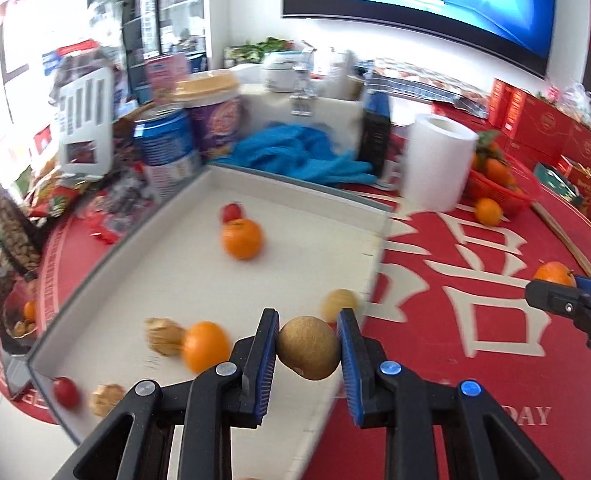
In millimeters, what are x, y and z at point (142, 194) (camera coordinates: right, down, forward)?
(-189, -57, 294)

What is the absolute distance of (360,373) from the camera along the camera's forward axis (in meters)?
0.074

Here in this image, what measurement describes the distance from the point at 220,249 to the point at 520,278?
1.032 ft

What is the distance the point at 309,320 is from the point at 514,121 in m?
1.607

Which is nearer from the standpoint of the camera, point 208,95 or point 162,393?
point 162,393

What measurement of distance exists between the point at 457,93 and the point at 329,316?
65.14 inches

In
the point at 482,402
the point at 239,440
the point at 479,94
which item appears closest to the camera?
the point at 482,402

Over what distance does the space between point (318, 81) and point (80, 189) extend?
36.3 cm

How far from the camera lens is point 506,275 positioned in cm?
22.0

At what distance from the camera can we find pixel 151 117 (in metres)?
0.224

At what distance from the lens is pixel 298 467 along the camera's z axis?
11.8 cm

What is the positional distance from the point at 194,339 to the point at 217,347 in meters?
0.015

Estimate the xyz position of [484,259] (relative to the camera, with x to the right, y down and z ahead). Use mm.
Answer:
(202, 19, 238)

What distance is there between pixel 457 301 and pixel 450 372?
6.9 cm

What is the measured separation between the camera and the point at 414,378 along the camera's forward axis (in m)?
0.068

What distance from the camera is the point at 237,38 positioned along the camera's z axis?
161.8 centimetres

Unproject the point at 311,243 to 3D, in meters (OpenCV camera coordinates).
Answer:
(0.015, 0.003, 0.250)

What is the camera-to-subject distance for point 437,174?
26.2cm

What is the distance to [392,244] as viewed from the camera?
25.3 centimetres

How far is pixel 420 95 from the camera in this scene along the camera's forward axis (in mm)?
1288

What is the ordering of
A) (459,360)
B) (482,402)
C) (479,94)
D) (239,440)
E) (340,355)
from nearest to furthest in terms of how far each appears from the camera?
(482,402) → (340,355) → (239,440) → (459,360) → (479,94)

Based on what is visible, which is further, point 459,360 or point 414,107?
point 414,107

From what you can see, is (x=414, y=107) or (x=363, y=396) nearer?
(x=363, y=396)
